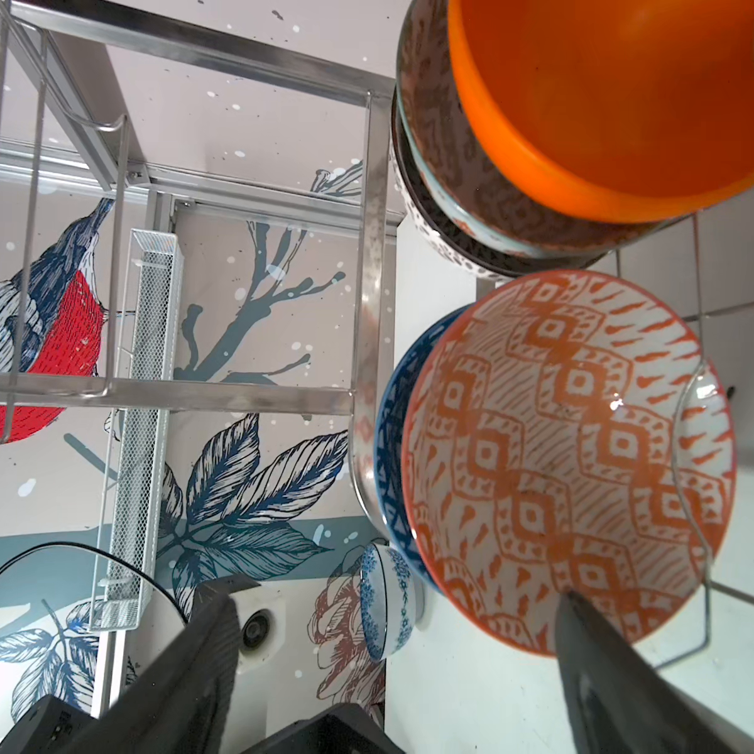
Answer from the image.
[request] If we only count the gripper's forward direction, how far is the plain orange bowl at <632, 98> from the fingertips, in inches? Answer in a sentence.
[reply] For the fingertips to be even with the plain orange bowl at <632, 98>, the arm must advance 3.8 in.
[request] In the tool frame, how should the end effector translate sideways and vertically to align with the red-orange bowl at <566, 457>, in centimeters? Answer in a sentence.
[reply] To line the gripper up with the red-orange bowl at <566, 457> in its own frame, it should move 7.6 cm to the right and 2.7 cm down.
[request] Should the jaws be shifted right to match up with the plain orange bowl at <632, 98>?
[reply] Yes
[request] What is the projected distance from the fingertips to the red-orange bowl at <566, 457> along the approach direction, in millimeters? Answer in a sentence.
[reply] The red-orange bowl at <566, 457> lies ahead of the gripper tips, along the gripper axis, by 87 mm.
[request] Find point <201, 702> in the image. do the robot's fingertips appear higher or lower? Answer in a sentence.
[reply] The robot's fingertips are higher in the image.
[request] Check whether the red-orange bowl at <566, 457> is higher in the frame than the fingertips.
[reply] Yes.
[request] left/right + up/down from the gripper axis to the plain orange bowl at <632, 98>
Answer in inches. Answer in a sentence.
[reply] In the end effector's frame, pointing the fingers straight at the plain orange bowl at <632, 98> calls for a shift of 3.1 in to the right and 3.9 in up.
